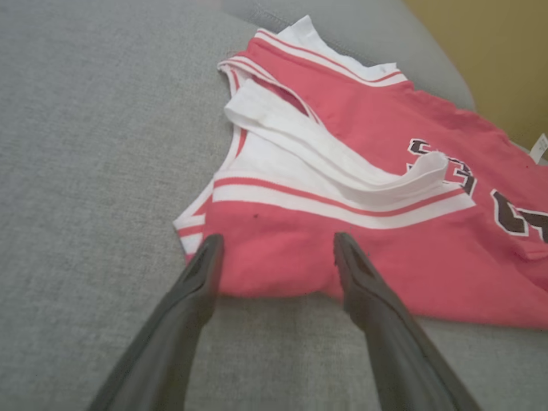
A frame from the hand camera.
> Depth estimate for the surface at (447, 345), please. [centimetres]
The surface at (447, 345) sits about 13.7 centimetres away.
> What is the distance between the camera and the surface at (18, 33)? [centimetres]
Approximately 16.0 centimetres.
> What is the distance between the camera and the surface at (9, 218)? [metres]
Its depth is about 0.101 metres.
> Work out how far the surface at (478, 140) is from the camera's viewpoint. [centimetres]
That's 28.5 centimetres.
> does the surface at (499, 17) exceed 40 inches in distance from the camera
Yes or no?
no
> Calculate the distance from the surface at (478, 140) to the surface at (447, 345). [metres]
approx 0.238 metres
